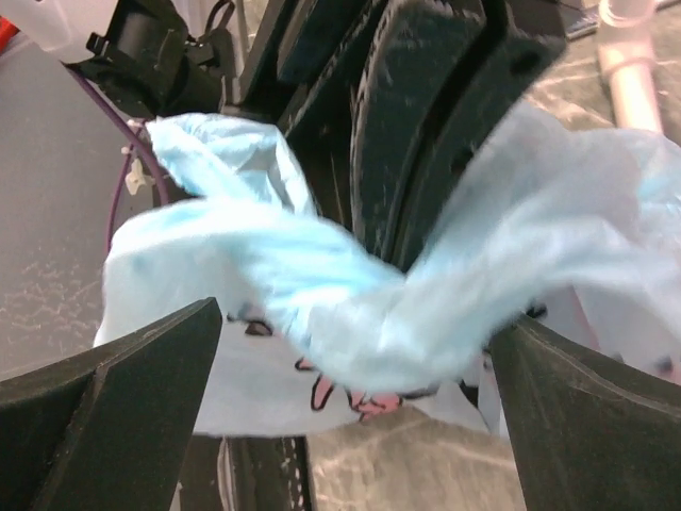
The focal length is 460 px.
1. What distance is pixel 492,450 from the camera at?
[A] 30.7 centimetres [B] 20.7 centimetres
[A] 30.7 centimetres
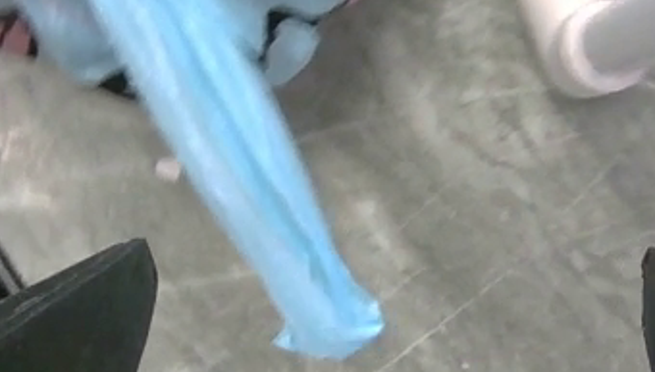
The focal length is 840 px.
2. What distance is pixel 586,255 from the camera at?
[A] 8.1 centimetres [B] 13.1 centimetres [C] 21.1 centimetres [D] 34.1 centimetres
[D] 34.1 centimetres
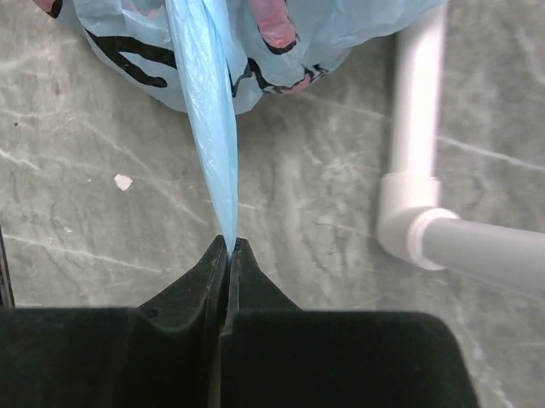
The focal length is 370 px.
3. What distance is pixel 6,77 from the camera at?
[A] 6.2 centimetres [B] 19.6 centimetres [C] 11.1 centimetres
[B] 19.6 centimetres
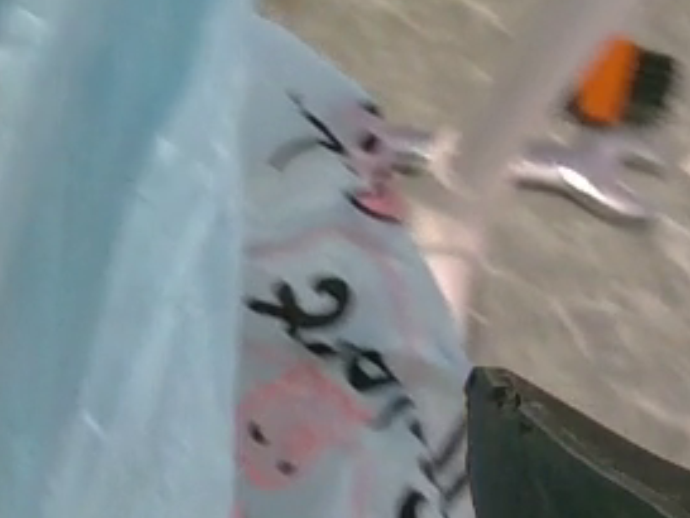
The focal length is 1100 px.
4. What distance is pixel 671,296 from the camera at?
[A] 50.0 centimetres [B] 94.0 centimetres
[A] 50.0 centimetres
